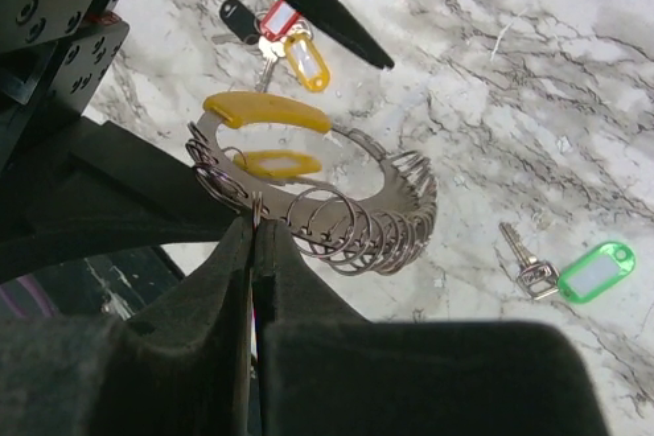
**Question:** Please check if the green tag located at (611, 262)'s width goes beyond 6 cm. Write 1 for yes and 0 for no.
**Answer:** 0

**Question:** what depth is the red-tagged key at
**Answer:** It's about 40.8 cm away.

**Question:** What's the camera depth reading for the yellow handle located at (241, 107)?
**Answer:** The yellow handle located at (241, 107) sits about 21.2 cm away.

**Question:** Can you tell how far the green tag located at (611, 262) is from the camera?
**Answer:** It's roughly 31.9 cm from the lens.

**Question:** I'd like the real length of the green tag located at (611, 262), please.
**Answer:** 4.9 cm, roughly.

